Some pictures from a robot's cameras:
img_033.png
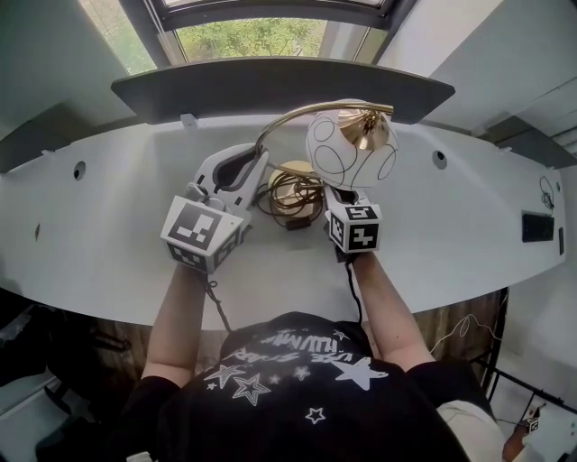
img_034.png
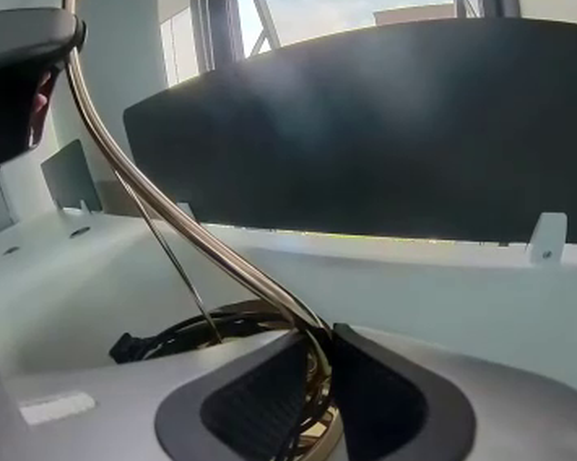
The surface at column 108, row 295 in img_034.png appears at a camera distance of 0.31m.
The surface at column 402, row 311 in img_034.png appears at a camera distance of 0.20m.
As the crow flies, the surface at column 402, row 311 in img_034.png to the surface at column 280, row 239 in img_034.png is 0.20m.
